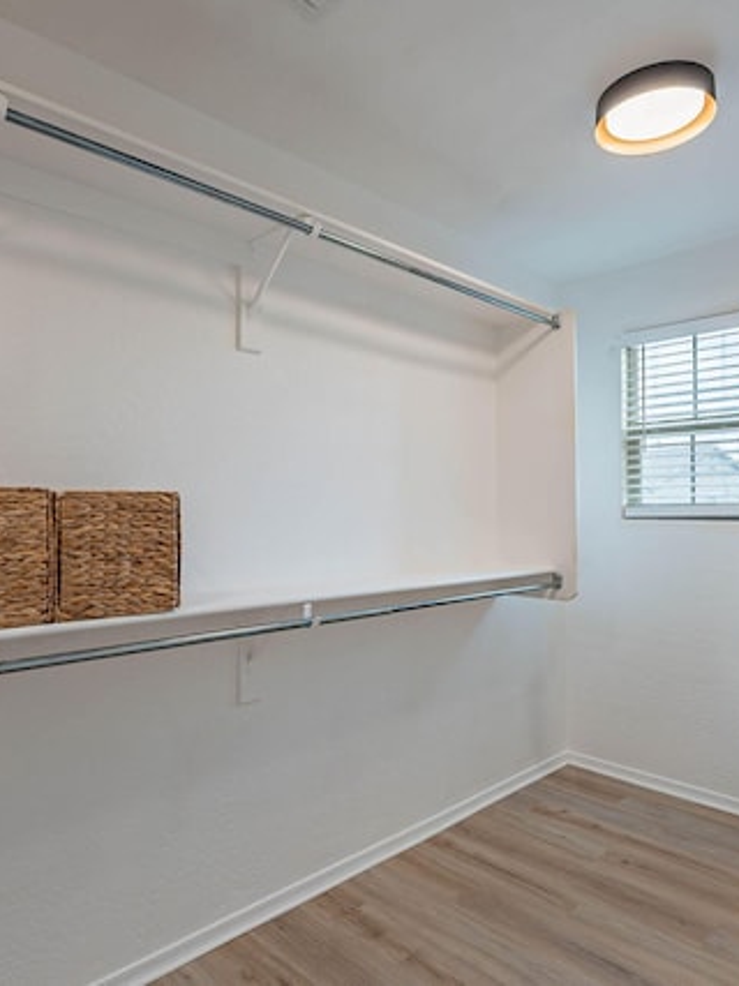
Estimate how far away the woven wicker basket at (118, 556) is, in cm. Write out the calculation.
Edge pixels: (117, 489), (117, 617)
Actual size ≈ 29.0 cm
Size in pixels = 617 - 489 = 128 px
Focal length ≈ 690 px
Distance from the camera = focal length * actual size / size in pixels = 690 * 29.0 / 128 = 156.3 cm
